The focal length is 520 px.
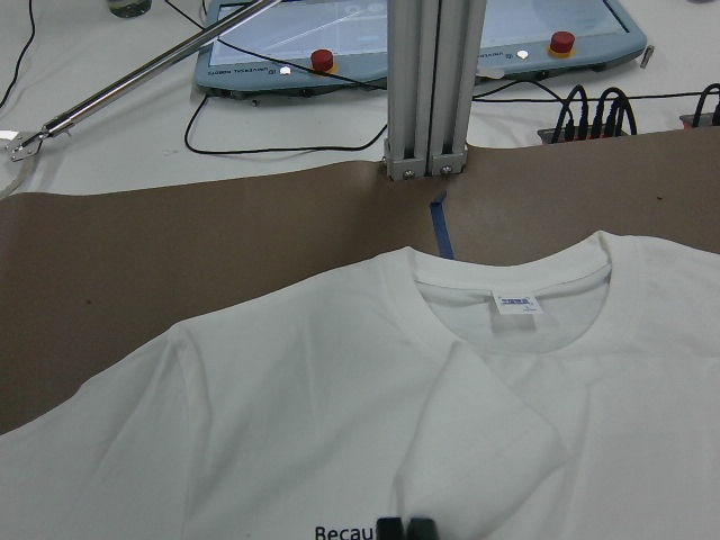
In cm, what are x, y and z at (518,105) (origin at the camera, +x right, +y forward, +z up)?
(20.3, 67.5, 21.2)

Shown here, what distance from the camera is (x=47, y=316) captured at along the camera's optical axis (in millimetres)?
391

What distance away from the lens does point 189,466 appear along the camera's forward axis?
32.0cm

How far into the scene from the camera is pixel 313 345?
1.197 ft

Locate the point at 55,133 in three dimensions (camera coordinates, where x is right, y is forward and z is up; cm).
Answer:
(-38.1, 64.6, 16.8)

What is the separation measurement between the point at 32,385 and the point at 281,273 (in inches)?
7.41

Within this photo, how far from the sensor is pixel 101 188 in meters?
0.619

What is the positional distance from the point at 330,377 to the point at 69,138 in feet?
1.768

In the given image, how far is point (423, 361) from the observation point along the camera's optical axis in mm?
354

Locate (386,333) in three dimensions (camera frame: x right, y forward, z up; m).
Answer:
(0.018, 0.368, -0.046)

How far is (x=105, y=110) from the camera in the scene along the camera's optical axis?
705 mm

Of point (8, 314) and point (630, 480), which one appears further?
point (8, 314)

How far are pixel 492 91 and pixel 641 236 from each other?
34.1cm

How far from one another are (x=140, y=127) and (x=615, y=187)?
0.571 m

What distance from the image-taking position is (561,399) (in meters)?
0.334

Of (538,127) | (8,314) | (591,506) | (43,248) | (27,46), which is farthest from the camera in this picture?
(27,46)

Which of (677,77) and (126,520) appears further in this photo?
(677,77)

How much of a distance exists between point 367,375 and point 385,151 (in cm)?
19.9

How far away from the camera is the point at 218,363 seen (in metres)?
0.360

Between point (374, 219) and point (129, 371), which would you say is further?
point (374, 219)

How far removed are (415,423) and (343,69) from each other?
0.508 m

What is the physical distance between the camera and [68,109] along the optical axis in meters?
0.713

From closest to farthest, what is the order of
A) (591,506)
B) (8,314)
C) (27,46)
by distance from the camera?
1. (591,506)
2. (8,314)
3. (27,46)
